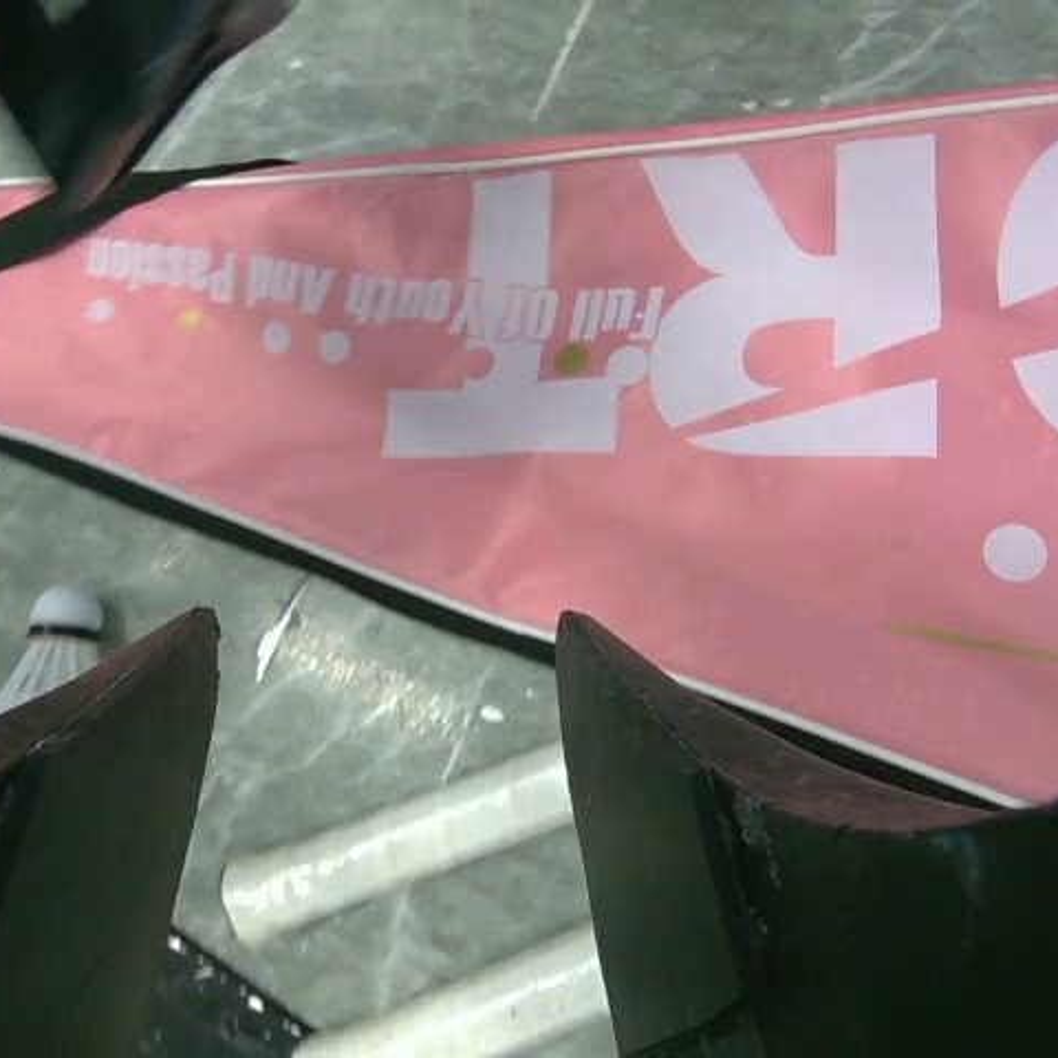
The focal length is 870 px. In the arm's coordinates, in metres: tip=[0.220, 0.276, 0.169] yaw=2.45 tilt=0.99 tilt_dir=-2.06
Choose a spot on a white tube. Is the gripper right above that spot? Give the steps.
White tube: pixel (287, 887)
Where the gripper would land: (524, 618)
Error right in the picture ≈ -0.082 m
Error up in the picture ≈ -0.091 m
Picture right, in the arm's axes = (cos(yaw), sin(yaw)) = (cos(2.45), sin(2.45)) = (-0.770, 0.638)
Picture up, in the arm's axes = (-sin(yaw), cos(yaw)) = (-0.638, -0.770)
Move = error right · picture right + error up · picture up = -0.082 · (-0.770, 0.638) + (-0.091) · (-0.638, -0.770) = (0.121, 0.018) m
New position = tip + move = (0.220, 0.276) + (0.121, 0.018) = (0.341, 0.294) m
Distance to move = √(0.121² + 0.018²) = 0.122 m
Lined up (within 0.02 m)? 0.122 ≥ 0.02, so no
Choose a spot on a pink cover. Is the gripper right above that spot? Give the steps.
Pink cover: pixel (741, 391)
Where the gripper would land: (524, 618)
Error right in the picture ≈ 0.067 m
Error up in the picture ≈ 0.068 m
Picture right, in the arm's axes = (cos(yaw), sin(yaw)) = (cos(2.45), sin(2.45)) = (-0.770, 0.638)
Picture up, in the arm's axes = (-sin(yaw), cos(yaw)) = (-0.638, -0.770)
Move = error right · picture right + error up · picture up = 0.067 · (-0.770, 0.638) + 0.068 · (-0.638, -0.770) = (-0.095, -0.010) m
New position = tip + move = (0.220, 0.276) + (-0.095, -0.010) = (0.125, 0.266) m
Distance to move = √((-0.095)² + (-0.010)²) = 0.096 m
Lined up (within 0.02 m)? 0.096 ≥ 0.02, so no
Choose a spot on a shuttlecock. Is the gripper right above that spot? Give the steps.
Shuttlecock: pixel (67, 618)
Where the gripper would land: (524, 618)
Error right in the picture ≈ -0.175 m
Error up in the picture ≈ -0.001 m
Picture right, in the arm's axes = (cos(yaw), sin(yaw)) = (cos(2.45), sin(2.45)) = (-0.770, 0.638)
Picture up, in the arm's axes = (-sin(yaw), cos(yaw)) = (-0.638, -0.770)
Move = error right · picture right + error up · picture up = -0.175 · (-0.770, 0.638) + (-0.001) · (-0.638, -0.770) = (0.135, -0.111) m
New position = tip + move = (0.220, 0.276) + (0.135, -0.111) = (0.355, 0.165) m
Distance to move = √(0.135² + (-0.111)²) = 0.175 m
Lined up (within 0.02 m)? 0.175 ≥ 0.02, so no
